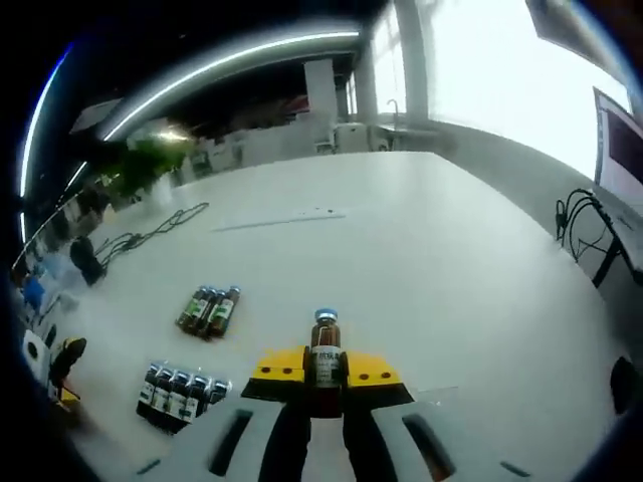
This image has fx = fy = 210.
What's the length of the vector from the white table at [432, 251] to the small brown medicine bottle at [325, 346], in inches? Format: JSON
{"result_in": 9.6}
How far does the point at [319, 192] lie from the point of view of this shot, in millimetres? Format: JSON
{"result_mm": 515}
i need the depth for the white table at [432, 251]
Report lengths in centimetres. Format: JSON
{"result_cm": 28.8}
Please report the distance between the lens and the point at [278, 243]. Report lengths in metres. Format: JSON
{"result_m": 0.346}
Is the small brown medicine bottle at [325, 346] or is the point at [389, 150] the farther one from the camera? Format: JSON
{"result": "point at [389, 150]"}
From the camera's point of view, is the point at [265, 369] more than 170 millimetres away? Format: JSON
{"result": false}
